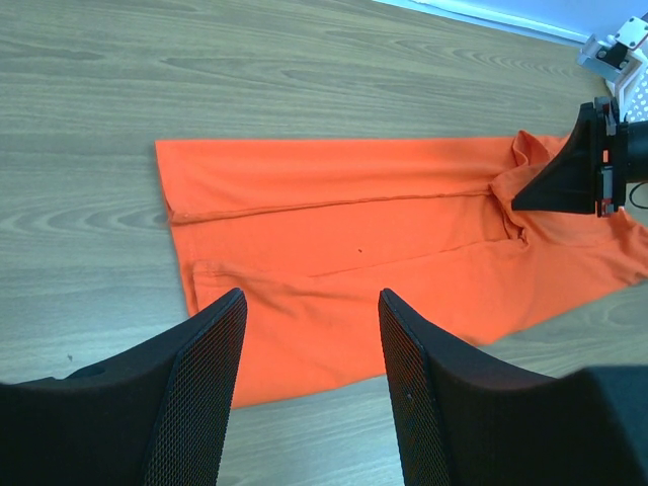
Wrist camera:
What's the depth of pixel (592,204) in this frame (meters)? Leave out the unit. 0.386
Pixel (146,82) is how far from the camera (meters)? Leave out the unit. 0.374
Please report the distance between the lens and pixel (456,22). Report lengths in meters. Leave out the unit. 0.573
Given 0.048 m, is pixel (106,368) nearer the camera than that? no
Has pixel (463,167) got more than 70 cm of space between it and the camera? no
